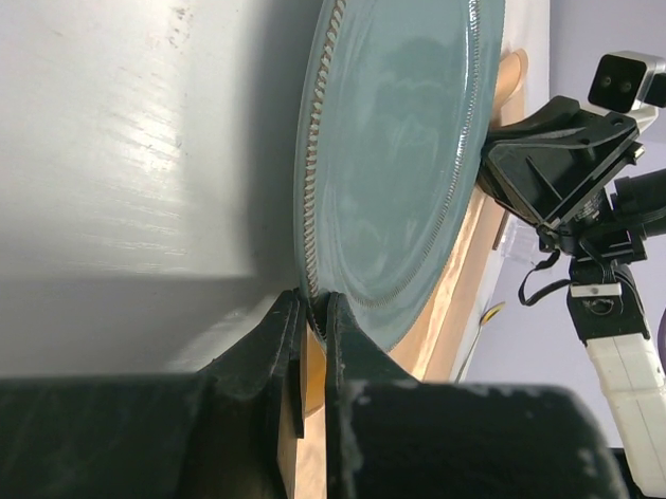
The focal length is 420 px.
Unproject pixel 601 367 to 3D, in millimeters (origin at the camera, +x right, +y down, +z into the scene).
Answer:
(260, 114, 391)

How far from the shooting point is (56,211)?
0.269ft

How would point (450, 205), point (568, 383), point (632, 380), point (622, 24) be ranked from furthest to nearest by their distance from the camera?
point (568, 383)
point (622, 24)
point (632, 380)
point (450, 205)

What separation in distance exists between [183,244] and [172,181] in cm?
1.8

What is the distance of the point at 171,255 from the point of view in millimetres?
110

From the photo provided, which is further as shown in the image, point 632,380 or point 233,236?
point 632,380

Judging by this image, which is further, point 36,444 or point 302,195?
point 302,195

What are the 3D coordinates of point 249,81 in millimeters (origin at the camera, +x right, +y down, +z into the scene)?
(-24, -47, 116)

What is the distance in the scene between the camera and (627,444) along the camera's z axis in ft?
1.30

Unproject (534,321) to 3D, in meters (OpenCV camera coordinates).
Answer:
(0.427, 0.154, 0.867)

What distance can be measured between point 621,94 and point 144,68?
1.241 feet

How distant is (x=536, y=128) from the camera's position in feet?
1.07

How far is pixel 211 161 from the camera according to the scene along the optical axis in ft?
0.37

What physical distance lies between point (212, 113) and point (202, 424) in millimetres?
91

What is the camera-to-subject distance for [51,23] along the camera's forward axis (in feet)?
0.24

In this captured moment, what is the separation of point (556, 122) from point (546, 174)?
0.05m

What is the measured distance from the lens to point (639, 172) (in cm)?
80.8

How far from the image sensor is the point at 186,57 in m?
0.10

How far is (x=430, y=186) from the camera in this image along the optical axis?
9.66 inches

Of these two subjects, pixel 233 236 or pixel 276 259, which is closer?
pixel 233 236

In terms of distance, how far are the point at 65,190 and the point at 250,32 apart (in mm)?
64

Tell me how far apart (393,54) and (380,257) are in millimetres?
95

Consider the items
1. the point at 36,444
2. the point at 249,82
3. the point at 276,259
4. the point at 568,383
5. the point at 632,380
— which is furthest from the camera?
the point at 568,383
